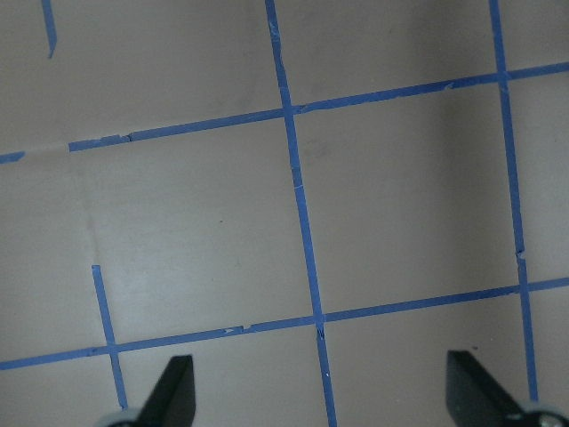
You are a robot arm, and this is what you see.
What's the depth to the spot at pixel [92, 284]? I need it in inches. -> The camera is separated from the spot at pixel [92, 284] by 18.9 inches.
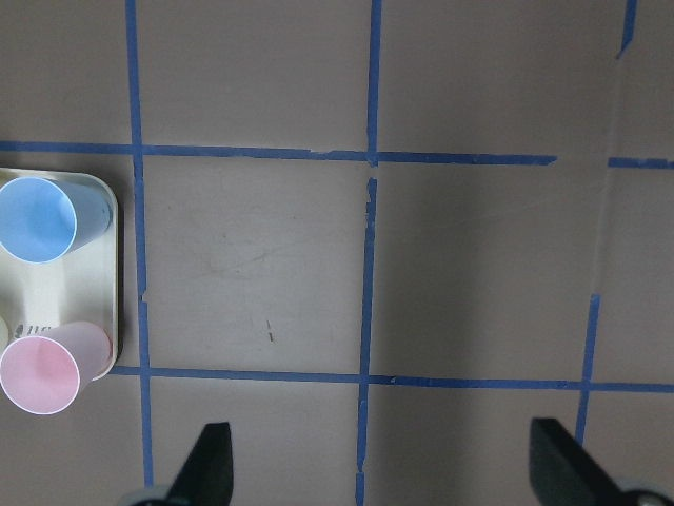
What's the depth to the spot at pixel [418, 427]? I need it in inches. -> The camera is separated from the spot at pixel [418, 427] by 21.3 inches.
